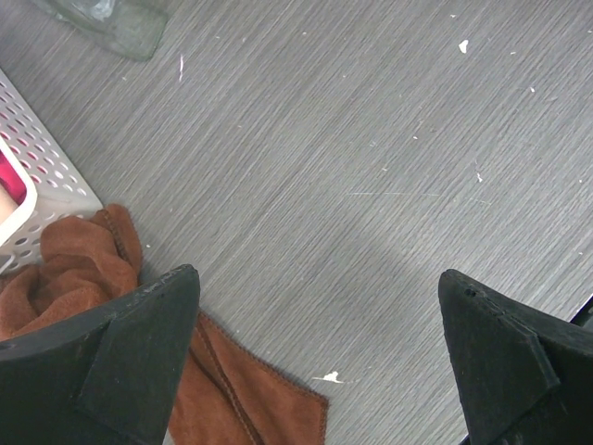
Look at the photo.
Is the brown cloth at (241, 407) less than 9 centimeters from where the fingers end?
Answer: no
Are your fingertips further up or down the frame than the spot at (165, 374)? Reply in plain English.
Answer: The fingertips are further up in the frame.
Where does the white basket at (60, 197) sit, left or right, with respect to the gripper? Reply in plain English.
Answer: To bring the tool in line with the white basket at (60, 197), nudge it left.
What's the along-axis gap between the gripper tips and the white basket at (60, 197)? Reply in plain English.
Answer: The approach-axis offset between the TCP and the white basket at (60, 197) is 127 millimeters.
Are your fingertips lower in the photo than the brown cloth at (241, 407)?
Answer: No.
